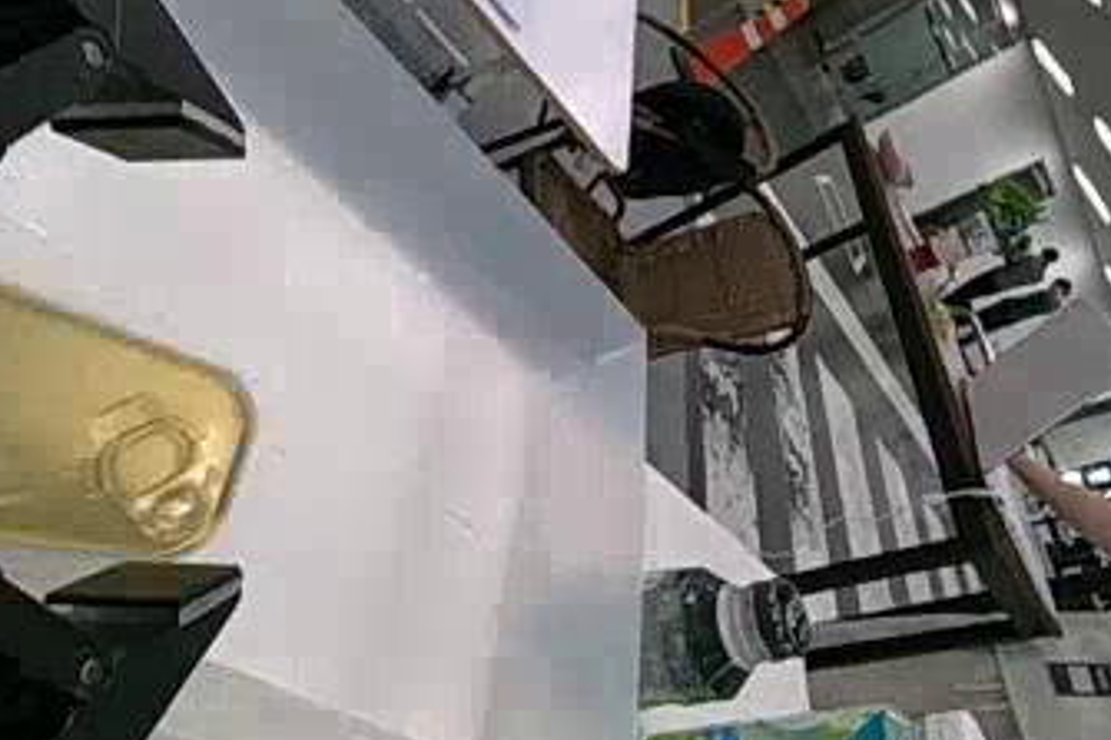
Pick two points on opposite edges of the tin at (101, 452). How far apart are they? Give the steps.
Real size ≈ 7.9 cm
Endpoints: (95, 553), (110, 325)
Size in pixels = √((110 − 95)² + (553 − 325)²) = 228 px
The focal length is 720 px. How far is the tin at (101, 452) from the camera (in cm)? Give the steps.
Distance from the camera = focal length × real size / size in pixels = 720 × 7.9 / 228 = 24.9 cm
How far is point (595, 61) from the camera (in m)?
1.140
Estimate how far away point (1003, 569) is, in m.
1.075
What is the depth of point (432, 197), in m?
0.378
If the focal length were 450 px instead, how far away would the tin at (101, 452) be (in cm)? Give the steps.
Distance from the camera = focal length × real size / size in pixels = 450 × 7.9 / 228 = 15.6 cm
